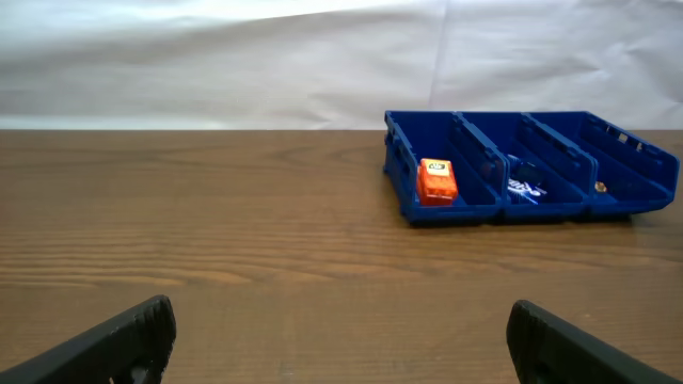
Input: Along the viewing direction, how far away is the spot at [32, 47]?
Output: Around 50.9 centimetres
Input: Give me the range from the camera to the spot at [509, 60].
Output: Around 55.6 centimetres
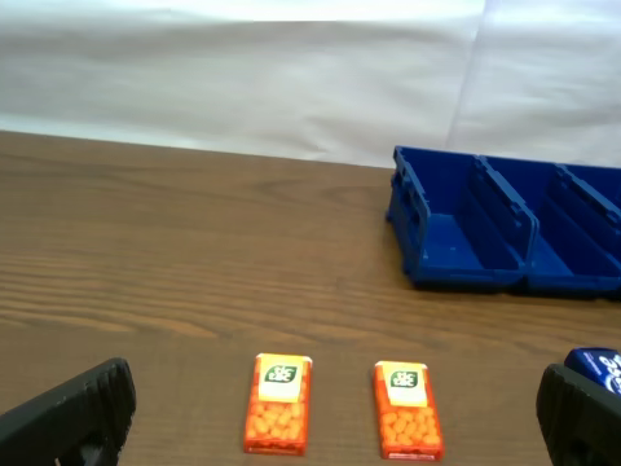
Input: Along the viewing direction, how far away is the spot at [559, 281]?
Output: Around 37.5 centimetres
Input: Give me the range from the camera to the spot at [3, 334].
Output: Around 30.3 centimetres
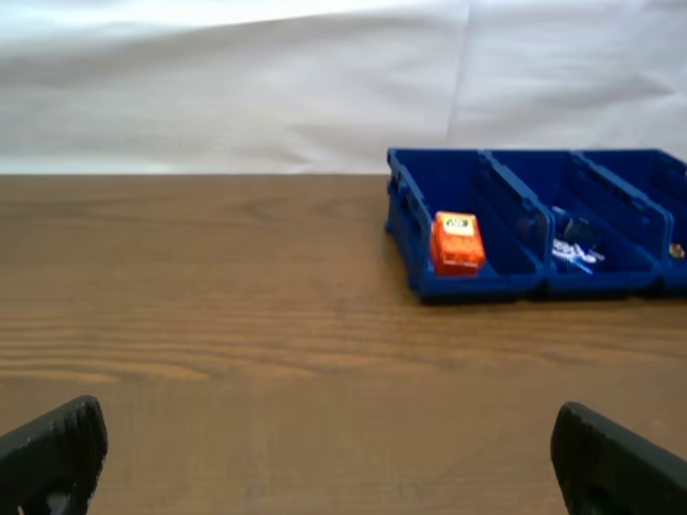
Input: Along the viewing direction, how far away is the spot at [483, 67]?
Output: Around 55.2 centimetres
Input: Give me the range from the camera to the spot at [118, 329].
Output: Around 34.4 centimetres
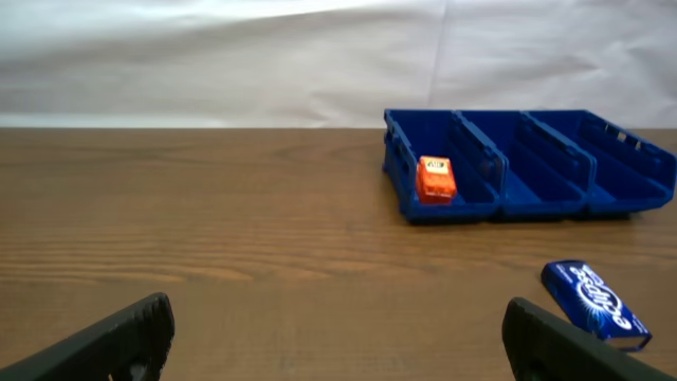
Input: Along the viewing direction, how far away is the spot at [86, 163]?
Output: Around 48.3 centimetres
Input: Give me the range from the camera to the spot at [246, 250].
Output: Around 34.8 centimetres
